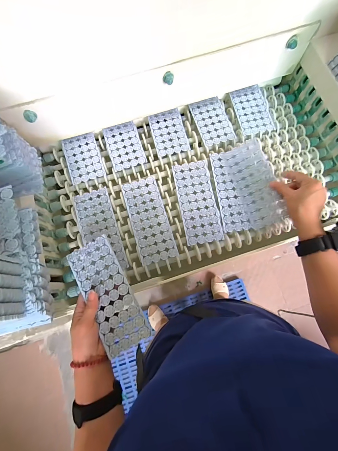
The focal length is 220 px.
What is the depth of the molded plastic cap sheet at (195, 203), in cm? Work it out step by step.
Edge pixels: (189, 162), (206, 243)
Physical size ~ 19.4 cm
Apparent size = sqrt((206 - 189)**2 + (243 - 162)**2) = 83 px
Depth = focal length * physical size / apparent size = 220 * 19.4 / 83 = 51.4 cm
